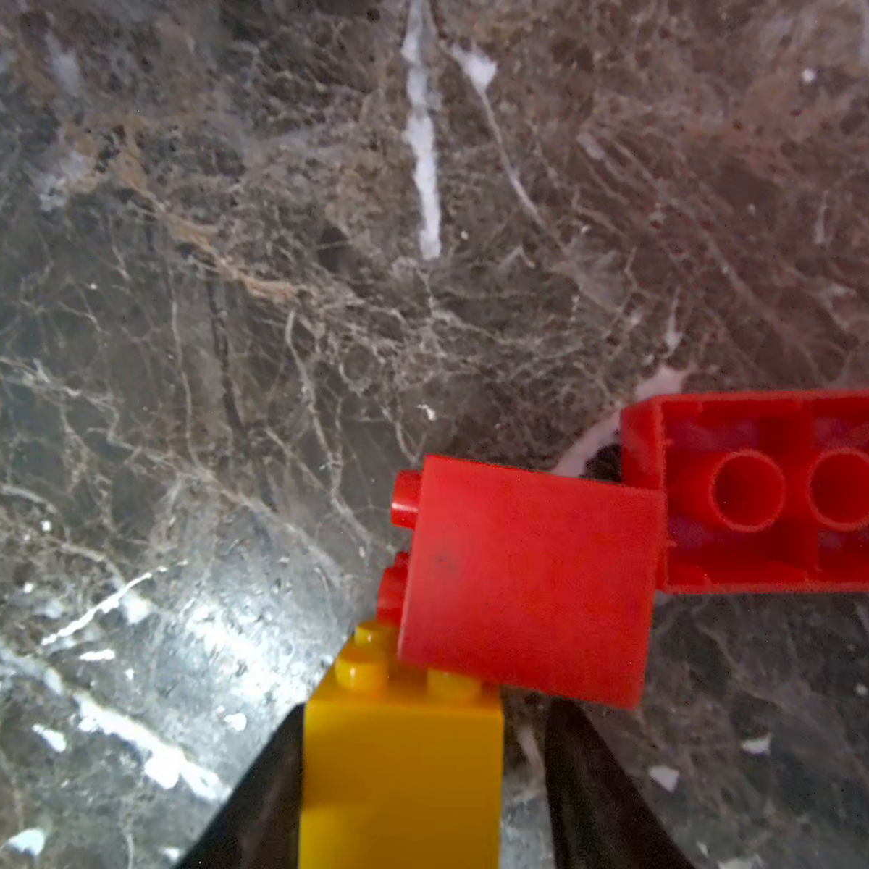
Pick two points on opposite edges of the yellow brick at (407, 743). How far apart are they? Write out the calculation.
Physical size ≈ 3.1 cm
Endpoints: (303, 739), (502, 747)
Size in the image = √((502 - 303)² + (747 - 739)²) = 199 px
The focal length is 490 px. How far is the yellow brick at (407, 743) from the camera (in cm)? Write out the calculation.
Distance from the camera = focal length × physical size / size in the image = 490 × 3.1 / 199 = 7.6 cm
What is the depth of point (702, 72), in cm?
10.7
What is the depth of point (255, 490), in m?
0.111
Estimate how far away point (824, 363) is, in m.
0.104
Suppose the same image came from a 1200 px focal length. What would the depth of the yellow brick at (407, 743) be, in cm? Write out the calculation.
Distance from the camera = focal length × physical size / size in the image = 1200 × 3.1 / 199 = 18.7 cm
